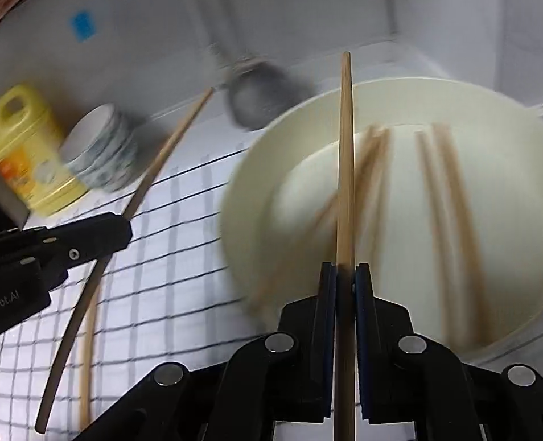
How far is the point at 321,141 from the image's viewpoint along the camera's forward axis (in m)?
0.372

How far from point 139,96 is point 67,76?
13.4 cm

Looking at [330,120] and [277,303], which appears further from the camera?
[330,120]

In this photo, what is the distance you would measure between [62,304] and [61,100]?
0.324 m

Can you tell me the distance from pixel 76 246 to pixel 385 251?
0.737 feet

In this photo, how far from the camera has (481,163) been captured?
0.291 m

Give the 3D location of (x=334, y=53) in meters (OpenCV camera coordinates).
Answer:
(0.092, -0.261, 0.497)

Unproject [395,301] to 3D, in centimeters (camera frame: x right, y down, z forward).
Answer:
(9.1, 6.2, 24.6)

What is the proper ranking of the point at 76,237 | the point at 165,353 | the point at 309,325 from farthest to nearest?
the point at 165,353 > the point at 76,237 > the point at 309,325

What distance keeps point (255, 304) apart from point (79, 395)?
0.853 ft

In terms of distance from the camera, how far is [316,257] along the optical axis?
0.968 feet

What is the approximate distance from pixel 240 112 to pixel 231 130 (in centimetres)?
5.2

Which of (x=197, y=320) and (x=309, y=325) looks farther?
(x=197, y=320)

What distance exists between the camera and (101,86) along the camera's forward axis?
0.488 m

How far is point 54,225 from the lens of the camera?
0.501 meters

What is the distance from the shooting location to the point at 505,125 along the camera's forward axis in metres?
0.270

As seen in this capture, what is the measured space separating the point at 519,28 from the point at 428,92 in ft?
0.396

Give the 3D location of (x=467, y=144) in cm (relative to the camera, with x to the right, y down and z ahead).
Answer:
(19.7, -7.7, 31.0)

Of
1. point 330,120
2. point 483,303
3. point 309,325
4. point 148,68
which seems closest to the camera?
point 309,325

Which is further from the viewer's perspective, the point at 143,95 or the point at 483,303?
the point at 143,95

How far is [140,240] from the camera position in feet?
1.379

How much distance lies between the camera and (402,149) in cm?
33.6

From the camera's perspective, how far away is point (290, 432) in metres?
0.230
